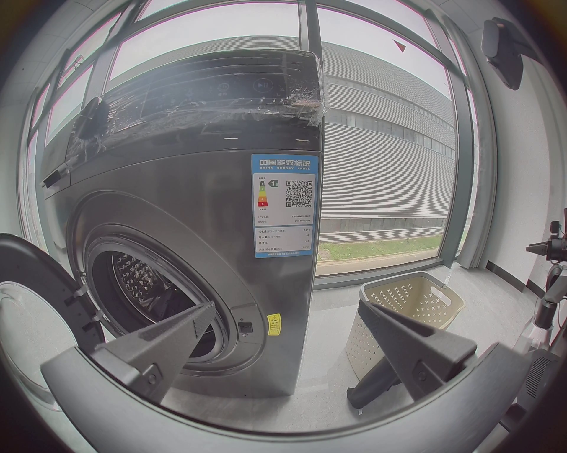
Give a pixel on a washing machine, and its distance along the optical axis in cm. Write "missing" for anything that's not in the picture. x=195, y=195, 14.1 cm
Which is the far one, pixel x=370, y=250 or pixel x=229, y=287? pixel x=370, y=250
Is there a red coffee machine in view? nope
